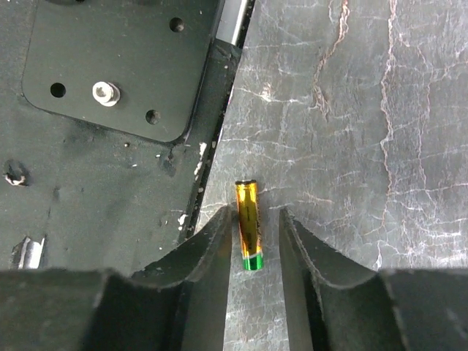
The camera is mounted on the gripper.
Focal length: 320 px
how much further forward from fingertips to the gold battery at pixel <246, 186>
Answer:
8 mm
